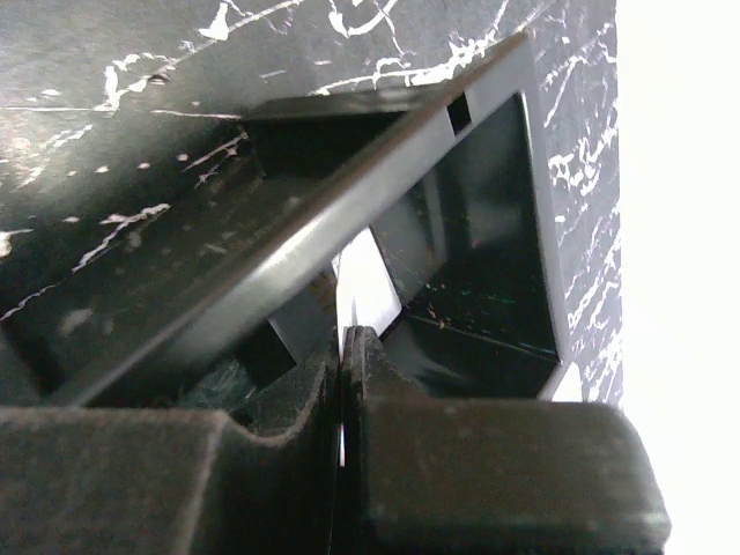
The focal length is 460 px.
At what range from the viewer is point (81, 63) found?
109mm

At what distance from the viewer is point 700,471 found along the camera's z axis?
616 mm

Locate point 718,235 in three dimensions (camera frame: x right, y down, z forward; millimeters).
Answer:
(316, -42, 409)

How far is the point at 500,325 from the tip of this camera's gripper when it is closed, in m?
0.06

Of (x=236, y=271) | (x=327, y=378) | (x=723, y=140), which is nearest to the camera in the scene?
(x=236, y=271)

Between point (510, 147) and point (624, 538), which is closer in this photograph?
point (624, 538)

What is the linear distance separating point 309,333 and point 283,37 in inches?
4.04

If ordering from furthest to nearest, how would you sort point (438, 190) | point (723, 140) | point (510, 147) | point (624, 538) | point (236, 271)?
point (723, 140), point (438, 190), point (510, 147), point (236, 271), point (624, 538)

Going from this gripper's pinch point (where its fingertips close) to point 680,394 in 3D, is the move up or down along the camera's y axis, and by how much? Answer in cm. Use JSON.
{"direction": "down", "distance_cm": 12.2}

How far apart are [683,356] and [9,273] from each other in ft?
2.00

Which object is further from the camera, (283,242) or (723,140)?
(723,140)

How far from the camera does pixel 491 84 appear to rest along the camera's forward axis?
0.10 metres

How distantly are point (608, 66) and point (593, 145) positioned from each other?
0.190 feet

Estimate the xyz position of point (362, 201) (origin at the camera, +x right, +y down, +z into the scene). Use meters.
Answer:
(-0.001, -0.014, 0.077)

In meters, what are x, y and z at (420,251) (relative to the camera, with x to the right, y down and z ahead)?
(0.019, -0.012, 0.177)

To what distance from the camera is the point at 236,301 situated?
6.4cm

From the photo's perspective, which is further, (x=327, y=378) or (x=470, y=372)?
(x=470, y=372)

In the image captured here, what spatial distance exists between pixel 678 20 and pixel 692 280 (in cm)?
24.5

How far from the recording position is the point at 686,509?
624mm

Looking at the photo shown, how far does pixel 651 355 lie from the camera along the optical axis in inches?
21.43

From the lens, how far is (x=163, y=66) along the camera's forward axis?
0.12 metres

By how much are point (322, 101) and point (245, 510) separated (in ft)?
0.34

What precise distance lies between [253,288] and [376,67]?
14.1 centimetres

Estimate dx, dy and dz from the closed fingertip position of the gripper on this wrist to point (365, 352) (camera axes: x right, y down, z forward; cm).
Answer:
(0.7, 0.1, -3.6)

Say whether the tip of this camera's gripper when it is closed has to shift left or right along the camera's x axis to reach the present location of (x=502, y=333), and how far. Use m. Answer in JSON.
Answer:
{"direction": "right", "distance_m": 0.059}

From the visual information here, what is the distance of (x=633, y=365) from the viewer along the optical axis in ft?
1.88

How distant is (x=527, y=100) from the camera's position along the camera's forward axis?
108 mm
